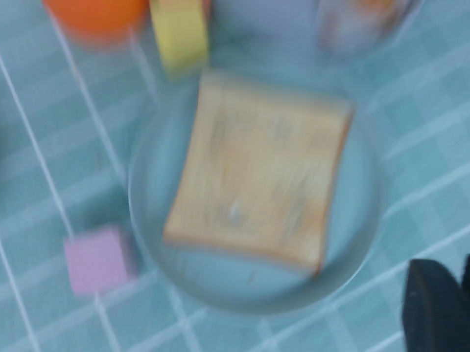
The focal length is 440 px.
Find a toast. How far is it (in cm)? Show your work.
Pixel: (251, 204)
Opposite edges: (187, 156), (333, 185)
Size in the image = √((333 − 187)² + (185 − 156)²) = 149 px
Real size ≈ 10.1 cm
Distance from the camera = focal length × real size / size in the image = 440 × 10.1 / 149 = 29.8 cm
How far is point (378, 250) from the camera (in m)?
0.342
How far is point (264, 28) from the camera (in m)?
0.363
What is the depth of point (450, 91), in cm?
37.3
